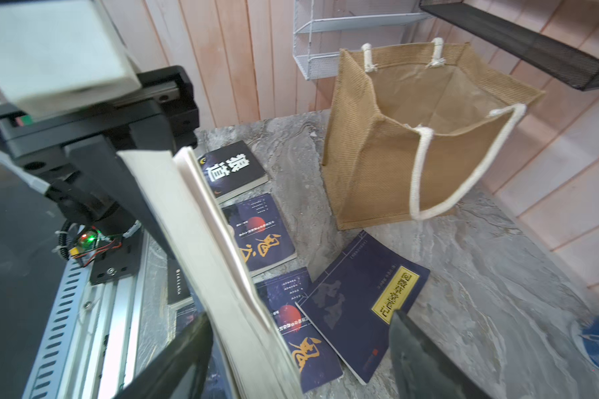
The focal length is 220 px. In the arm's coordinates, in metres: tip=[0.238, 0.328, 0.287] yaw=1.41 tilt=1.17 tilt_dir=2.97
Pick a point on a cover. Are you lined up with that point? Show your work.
Cover: pixel (254, 218)
Spot straight below the gripper: (297, 377)
Gap right in the image ≈ -0.091 m
Gap up in the image ≈ 0.231 m
Image right, in the arm's axes = (cos(yaw), sin(yaw)) = (cos(1.41), sin(1.41)) = (0.160, 0.987)
Image up, in the arm's axes = (-sin(yaw), cos(yaw)) = (-0.987, 0.160)
Move = gap right × image right + gap up × image up = -0.091 × (0.160, 0.987) + 0.231 × (-0.987, 0.160) = (-0.243, -0.053) m
Target = tip + move = (0.238, 0.328) + (-0.243, -0.053) = (-0.005, 0.275) m
Distance to move = √((-0.243)² + (-0.053)²) = 0.249 m
Lined up (within 0.02 m)? 0.249 ≥ 0.02, so no
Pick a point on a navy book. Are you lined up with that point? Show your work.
Navy book: pixel (371, 283)
Spot straight below the gripper: (297, 377)
Gap right in the image ≈ 0.117 m
Gap up in the image ≈ 0.114 m
Image right, in the arm's axes = (cos(yaw), sin(yaw)) = (cos(1.41), sin(1.41)) = (0.160, 0.987)
Image up, in the arm's axes = (-sin(yaw), cos(yaw)) = (-0.987, 0.160)
Move = gap right × image right + gap up × image up = 0.117 × (0.160, 0.987) + 0.114 × (-0.987, 0.160) = (-0.094, 0.134) m
Target = tip + move = (0.238, 0.328) + (-0.094, 0.134) = (0.144, 0.462) m
Distance to move = √((-0.094)² + 0.134²) = 0.164 m
Lined up (within 0.02 m)? 0.164 ≥ 0.02, so no
